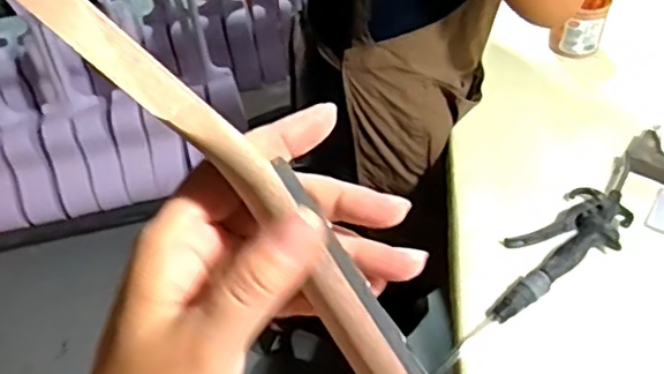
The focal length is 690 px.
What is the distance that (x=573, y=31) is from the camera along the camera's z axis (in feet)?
3.482

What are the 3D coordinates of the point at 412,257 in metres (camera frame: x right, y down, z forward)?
(0.029, 0.026, 0.252)

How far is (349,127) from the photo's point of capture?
102.6 cm

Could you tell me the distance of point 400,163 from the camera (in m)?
1.011

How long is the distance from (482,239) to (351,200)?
0.600 meters

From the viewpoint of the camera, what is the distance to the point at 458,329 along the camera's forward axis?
0.736 meters

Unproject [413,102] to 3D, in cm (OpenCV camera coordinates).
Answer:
(11.1, -11.6, 94.7)

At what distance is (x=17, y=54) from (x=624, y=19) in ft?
4.694

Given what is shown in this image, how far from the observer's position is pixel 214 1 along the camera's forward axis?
184.9 cm

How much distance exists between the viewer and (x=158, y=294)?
0.222 meters

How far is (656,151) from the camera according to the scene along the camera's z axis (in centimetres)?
88.0

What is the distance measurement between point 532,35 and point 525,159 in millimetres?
295

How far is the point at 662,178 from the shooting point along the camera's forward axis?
2.832 ft

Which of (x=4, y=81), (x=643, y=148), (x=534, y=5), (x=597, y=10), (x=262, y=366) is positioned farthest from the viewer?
(x=4, y=81)

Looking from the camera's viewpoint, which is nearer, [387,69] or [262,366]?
[387,69]

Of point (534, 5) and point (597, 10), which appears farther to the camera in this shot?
point (597, 10)

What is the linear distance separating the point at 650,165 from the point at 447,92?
0.272m

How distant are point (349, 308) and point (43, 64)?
1.737 m

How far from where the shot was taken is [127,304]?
0.223 meters

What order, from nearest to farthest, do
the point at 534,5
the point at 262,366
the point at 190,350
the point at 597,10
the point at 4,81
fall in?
the point at 190,350 < the point at 534,5 < the point at 597,10 < the point at 262,366 < the point at 4,81

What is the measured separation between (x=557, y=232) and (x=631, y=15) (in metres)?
0.531

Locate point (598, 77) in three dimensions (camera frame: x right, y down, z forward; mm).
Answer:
(406, -166, 1053)
